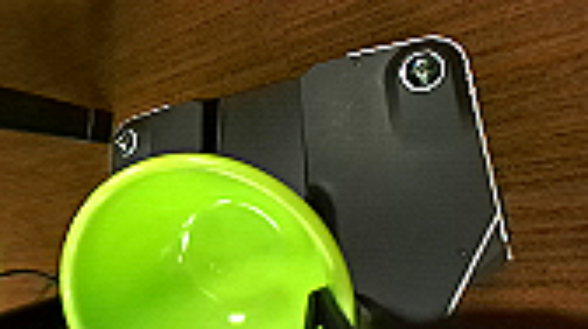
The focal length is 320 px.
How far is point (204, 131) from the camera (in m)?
0.580
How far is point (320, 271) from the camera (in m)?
0.145
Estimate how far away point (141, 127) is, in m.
0.636
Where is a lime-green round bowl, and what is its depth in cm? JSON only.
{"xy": [201, 250], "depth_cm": 16.4}
